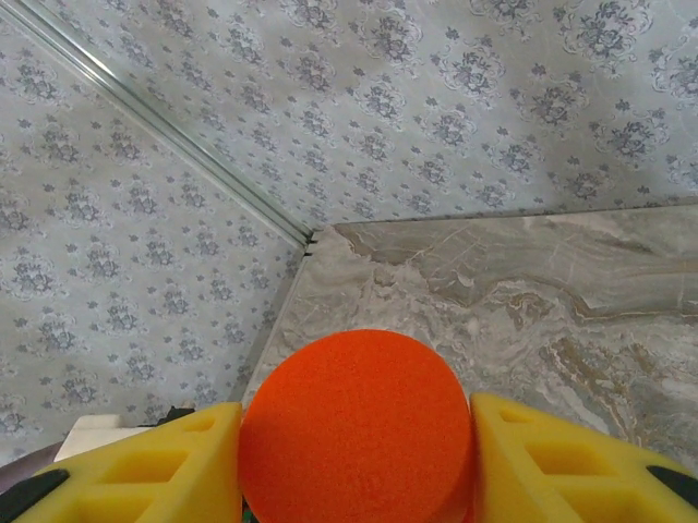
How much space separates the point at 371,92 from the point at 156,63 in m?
0.314

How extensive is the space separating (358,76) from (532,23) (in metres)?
0.189

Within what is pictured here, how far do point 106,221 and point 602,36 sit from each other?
2.158 feet

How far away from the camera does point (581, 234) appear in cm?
51.2

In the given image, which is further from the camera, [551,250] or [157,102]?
[157,102]

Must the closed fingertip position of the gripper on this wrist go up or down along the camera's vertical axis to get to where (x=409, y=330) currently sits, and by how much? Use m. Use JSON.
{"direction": "down", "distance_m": 0.060}

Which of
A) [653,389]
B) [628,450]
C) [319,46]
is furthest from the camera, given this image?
[319,46]

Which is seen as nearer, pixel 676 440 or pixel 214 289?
pixel 676 440

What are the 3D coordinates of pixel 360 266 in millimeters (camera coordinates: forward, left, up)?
(725, -17, -7)

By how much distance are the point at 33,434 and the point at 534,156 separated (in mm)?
738

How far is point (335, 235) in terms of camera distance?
81.0cm

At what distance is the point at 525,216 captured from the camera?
59.0 cm

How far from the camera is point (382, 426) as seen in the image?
0.277 feet

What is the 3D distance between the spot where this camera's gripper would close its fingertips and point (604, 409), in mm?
412

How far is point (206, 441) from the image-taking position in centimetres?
7.3

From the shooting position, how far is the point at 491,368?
0.496m

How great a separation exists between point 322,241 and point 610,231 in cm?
49.1

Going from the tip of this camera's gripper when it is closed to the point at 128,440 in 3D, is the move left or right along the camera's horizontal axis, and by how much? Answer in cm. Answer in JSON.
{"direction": "left", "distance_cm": 3.9}

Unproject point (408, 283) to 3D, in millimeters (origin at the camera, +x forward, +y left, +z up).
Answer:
(640, -87, -33)

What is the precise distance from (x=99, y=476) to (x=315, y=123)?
56.2 centimetres

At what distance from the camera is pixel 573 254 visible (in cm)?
50.6

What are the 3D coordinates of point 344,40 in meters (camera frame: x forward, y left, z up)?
(0.442, 0.007, 0.231)

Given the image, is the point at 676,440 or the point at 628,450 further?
the point at 676,440

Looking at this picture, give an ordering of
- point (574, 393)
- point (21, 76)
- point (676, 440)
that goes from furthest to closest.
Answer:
point (21, 76)
point (574, 393)
point (676, 440)

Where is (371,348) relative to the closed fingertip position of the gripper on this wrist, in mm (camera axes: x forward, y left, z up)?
(3, -4, 16)

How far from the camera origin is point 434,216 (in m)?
0.678

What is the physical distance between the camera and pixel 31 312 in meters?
0.570
